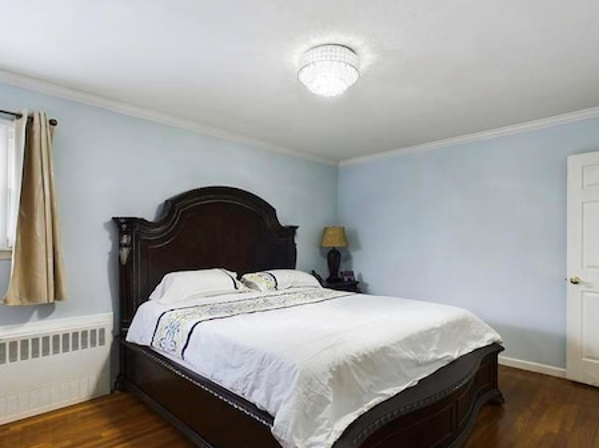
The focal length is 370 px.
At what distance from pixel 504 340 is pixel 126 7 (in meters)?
3.99

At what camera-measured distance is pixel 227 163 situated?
3780mm

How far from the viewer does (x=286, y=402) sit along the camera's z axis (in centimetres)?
147

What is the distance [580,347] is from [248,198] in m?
3.23

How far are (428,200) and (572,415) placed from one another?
7.58 ft

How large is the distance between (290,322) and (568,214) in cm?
261

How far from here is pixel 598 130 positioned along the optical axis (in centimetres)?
319

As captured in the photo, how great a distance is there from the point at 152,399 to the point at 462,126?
11.6ft

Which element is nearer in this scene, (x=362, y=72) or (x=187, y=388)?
(x=187, y=388)

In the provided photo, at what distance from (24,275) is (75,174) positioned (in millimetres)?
826

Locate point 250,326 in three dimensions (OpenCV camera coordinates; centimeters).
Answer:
(-29, 59, 209)

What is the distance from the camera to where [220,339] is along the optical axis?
1965 mm

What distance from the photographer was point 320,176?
482 cm

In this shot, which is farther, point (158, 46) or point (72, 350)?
point (72, 350)

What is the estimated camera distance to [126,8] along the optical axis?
1820mm

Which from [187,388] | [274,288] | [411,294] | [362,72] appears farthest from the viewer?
[411,294]

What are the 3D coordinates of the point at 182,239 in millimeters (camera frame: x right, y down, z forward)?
(-1050, 144, 3244)

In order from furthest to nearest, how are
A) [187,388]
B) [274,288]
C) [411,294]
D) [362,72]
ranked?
[411,294]
[274,288]
[362,72]
[187,388]

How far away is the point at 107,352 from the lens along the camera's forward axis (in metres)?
2.80

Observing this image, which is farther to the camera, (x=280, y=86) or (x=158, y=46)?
(x=280, y=86)

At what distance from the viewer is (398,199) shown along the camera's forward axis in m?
4.41

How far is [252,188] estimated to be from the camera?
157 inches

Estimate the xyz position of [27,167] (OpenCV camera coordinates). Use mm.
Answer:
(-1834, -376, 2445)
